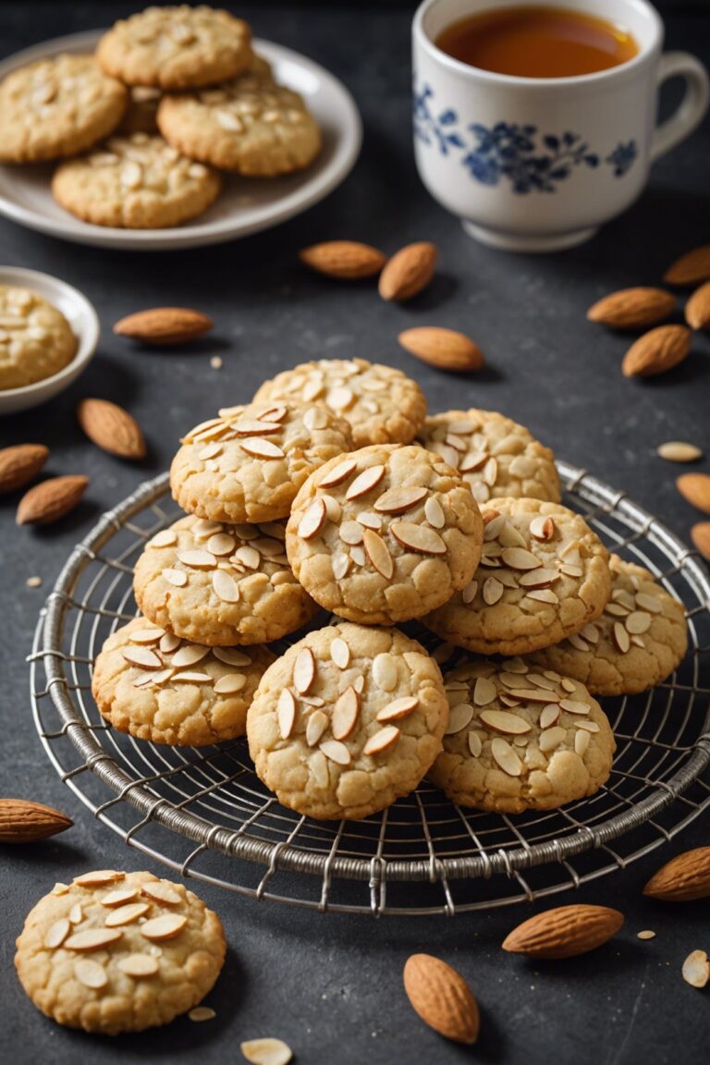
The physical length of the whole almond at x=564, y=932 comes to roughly 3.0 cm.
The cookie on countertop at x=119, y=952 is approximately 5.0 cm in width.
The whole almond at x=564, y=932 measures 1.2 cm across.
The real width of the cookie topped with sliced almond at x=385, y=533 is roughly 4.9 cm.
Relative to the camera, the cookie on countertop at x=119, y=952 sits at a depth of 44.2 cm.
